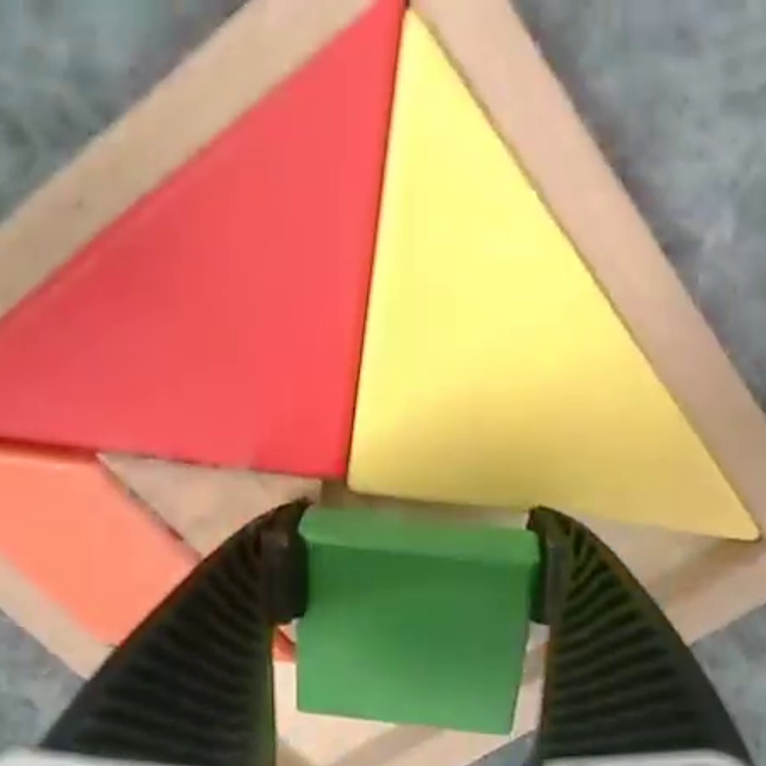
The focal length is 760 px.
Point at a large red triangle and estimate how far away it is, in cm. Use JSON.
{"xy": [196, 338], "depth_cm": 10.8}
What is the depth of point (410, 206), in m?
0.102
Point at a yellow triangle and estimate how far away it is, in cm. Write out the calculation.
Position in the image: (508, 394)
Opposite edges: (355, 424), (586, 272)
Size in the image = sqrt((586 - 355)^2 + (424 - 272)^2) = 277 px
Actual size ≈ 4.0 cm
Depth = focal length * actual size / size in the image = 760 * 4.0 / 277 = 11.0 cm
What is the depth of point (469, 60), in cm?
9.7
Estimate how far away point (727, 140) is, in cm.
11.0
